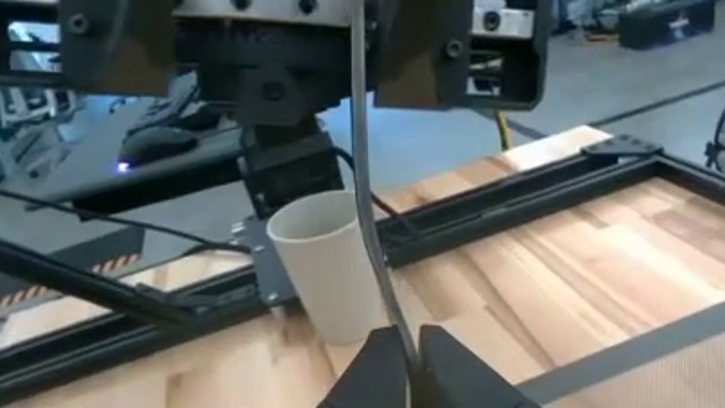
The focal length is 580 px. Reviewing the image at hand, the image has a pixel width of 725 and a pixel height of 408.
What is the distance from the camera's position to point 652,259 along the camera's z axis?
0.488 meters

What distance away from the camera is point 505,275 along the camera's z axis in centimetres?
51.6

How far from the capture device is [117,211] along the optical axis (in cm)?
83.5

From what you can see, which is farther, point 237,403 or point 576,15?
point 576,15

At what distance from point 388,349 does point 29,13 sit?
0.153 m

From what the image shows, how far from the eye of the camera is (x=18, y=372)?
0.512 meters

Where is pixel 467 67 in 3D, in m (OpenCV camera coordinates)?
(0.031, -0.040, 0.178)

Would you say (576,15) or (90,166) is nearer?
(90,166)

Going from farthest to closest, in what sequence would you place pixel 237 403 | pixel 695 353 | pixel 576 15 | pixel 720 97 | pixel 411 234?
pixel 576 15
pixel 720 97
pixel 411 234
pixel 237 403
pixel 695 353

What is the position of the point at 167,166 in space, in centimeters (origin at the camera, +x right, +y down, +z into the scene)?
(-27.7, -5.2, 82.9)

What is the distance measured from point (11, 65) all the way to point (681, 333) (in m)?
0.424

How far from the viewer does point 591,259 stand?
0.507 metres

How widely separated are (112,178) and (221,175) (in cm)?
15.4

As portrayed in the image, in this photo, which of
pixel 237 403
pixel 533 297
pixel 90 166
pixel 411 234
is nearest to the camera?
pixel 237 403

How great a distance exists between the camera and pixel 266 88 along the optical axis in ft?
0.650

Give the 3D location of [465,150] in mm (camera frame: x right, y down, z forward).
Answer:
(547, -279, 3146)

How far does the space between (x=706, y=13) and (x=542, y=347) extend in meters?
4.473

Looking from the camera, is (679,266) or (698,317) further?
(679,266)

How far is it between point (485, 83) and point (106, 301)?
0.415 m

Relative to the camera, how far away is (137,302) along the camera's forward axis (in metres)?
0.507

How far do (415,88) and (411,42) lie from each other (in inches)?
0.53

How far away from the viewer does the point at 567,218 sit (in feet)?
1.894

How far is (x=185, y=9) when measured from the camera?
18.0 centimetres
